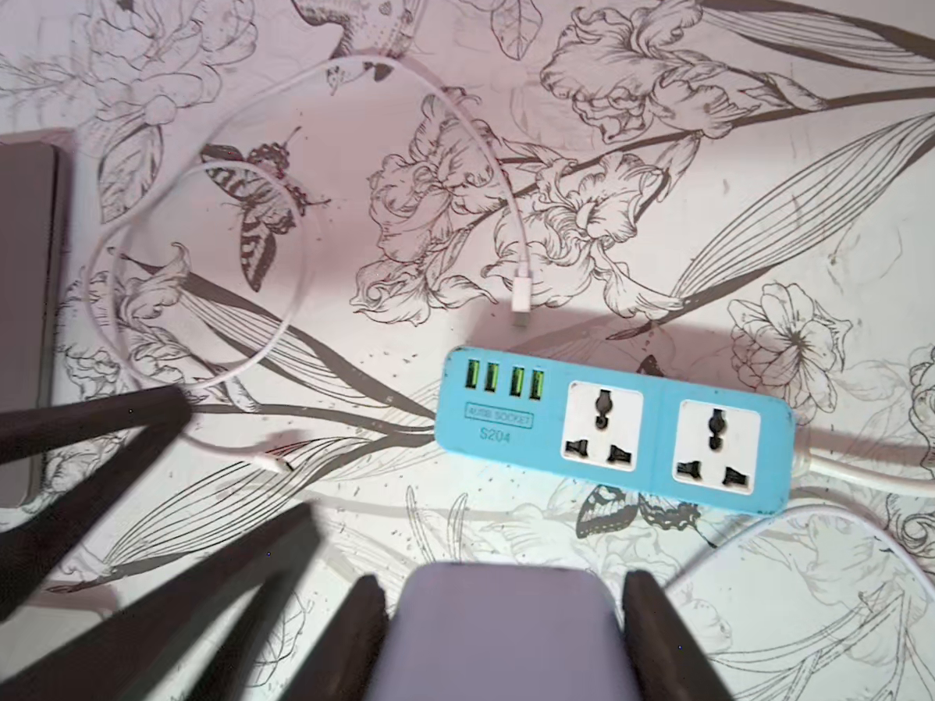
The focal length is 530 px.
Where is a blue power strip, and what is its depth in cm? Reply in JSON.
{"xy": [689, 443], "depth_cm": 23.3}
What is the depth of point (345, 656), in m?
0.074
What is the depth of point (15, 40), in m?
0.365
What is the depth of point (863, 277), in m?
0.256
